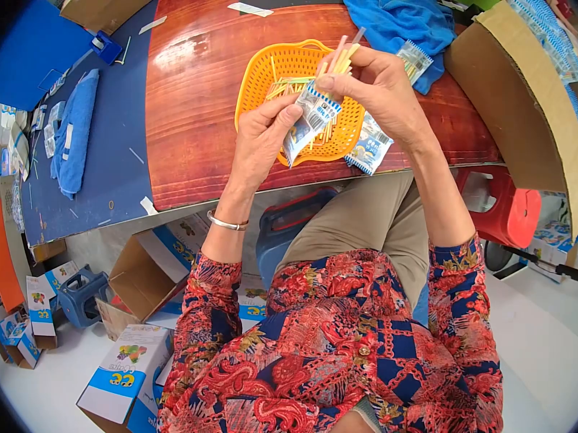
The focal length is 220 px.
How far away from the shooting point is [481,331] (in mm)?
157

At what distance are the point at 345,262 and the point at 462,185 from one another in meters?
0.84

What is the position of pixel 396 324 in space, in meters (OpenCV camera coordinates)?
(0.130, 0.134, 0.229)

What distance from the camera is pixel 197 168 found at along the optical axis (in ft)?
1.35

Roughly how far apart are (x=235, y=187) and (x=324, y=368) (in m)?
0.23

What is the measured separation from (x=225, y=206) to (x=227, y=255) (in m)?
0.08

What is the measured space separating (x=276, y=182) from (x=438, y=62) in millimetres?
430

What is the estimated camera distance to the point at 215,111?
38.9 cm

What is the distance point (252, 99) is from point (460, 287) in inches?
16.85

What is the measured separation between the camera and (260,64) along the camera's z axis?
1.022 ft

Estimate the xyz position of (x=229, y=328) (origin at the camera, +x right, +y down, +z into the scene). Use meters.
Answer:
(-0.085, 0.156, 0.275)

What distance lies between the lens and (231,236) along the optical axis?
11.94 inches

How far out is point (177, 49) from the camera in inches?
13.83

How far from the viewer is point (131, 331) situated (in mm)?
638

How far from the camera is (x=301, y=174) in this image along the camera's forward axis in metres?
0.40

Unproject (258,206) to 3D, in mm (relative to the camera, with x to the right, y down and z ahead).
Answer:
(-145, -50, 1074)

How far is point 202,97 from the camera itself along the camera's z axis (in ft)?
1.25

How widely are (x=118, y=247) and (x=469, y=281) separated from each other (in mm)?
1679
